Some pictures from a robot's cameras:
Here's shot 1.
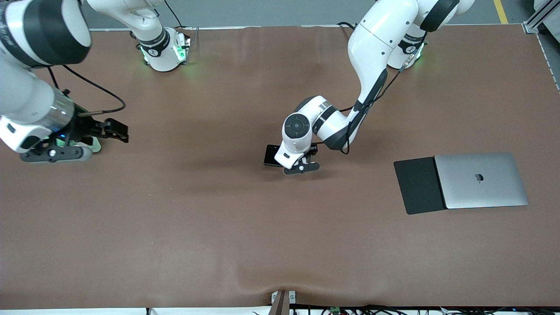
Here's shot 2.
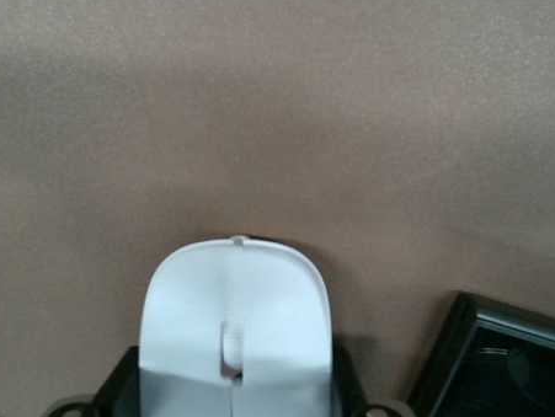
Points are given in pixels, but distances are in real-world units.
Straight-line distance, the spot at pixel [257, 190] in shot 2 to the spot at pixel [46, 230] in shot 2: 6.7 cm.
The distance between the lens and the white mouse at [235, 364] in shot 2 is 13.0 cm.
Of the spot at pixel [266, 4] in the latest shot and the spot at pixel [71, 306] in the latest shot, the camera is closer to the spot at pixel [266, 4] in the latest shot.
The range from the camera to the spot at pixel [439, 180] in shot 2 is 13.4 cm.
